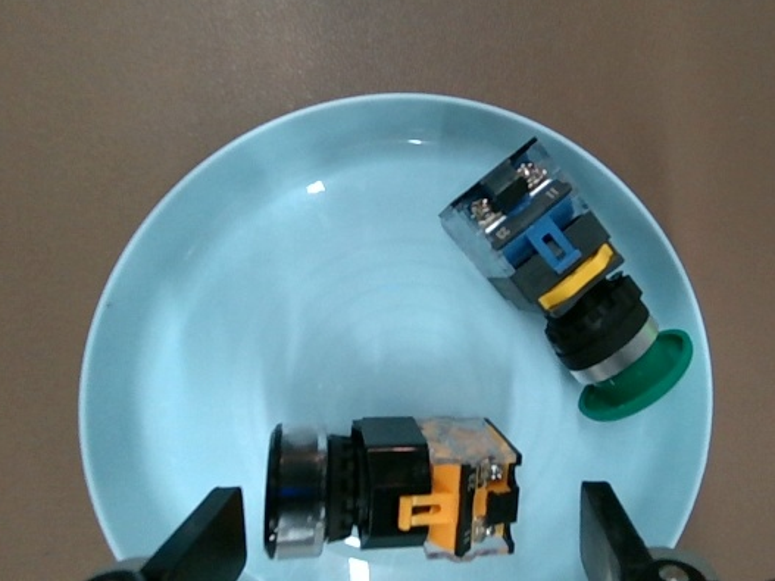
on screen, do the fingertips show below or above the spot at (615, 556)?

Above.

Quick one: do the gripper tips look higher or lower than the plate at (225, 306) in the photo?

Lower.

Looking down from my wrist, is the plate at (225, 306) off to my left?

Yep.

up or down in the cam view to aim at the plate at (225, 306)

up

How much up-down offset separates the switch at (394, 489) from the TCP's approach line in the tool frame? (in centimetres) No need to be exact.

up 1

